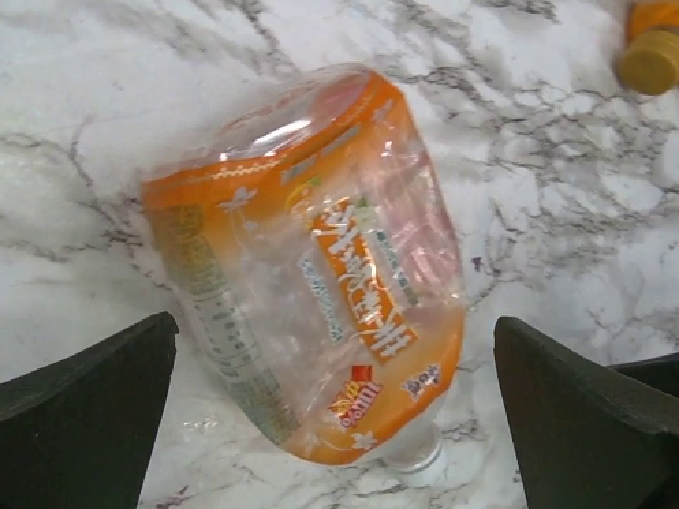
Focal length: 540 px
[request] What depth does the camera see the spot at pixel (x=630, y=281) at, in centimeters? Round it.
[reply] 39 centimeters
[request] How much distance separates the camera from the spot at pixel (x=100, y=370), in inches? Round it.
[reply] 4 inches
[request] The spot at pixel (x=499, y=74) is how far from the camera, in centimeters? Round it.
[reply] 32 centimeters
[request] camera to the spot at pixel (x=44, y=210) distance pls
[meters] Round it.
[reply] 0.20 meters
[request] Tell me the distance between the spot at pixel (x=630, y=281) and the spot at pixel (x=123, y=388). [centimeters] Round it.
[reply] 37 centimeters
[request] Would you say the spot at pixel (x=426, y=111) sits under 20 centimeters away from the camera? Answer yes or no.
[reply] no
